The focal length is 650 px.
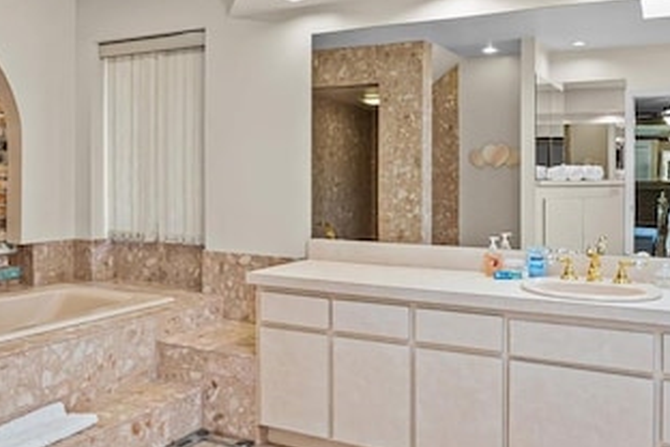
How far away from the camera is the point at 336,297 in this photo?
297 centimetres

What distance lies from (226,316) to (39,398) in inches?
46.5

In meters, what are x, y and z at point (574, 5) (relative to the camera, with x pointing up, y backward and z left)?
(0.98, -2.80, -1.08)

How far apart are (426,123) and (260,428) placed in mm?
1721

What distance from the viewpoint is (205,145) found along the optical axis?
4.08 metres

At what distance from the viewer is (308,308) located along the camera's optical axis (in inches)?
120

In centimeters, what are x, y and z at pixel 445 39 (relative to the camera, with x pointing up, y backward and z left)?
(92, -314, -55)

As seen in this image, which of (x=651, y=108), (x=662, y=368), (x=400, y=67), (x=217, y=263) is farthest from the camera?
(x=217, y=263)

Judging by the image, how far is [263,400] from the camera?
321cm

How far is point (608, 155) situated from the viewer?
2.84m

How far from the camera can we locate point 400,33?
3.26 metres

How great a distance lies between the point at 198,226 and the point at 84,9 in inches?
66.7

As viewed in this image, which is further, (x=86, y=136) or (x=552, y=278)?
(x=86, y=136)

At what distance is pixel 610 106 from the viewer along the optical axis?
2829 mm

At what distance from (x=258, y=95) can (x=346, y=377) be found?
1.70 metres

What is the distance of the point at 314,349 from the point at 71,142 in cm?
254

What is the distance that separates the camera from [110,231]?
15.0 feet

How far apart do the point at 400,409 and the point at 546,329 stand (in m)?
0.74

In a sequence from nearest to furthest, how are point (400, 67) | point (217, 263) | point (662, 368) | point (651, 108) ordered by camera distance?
point (662, 368), point (651, 108), point (400, 67), point (217, 263)

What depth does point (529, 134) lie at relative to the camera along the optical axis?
9.79 ft

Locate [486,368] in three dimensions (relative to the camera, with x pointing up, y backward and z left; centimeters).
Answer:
(-58, -263, -62)

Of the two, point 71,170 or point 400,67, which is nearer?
point 400,67
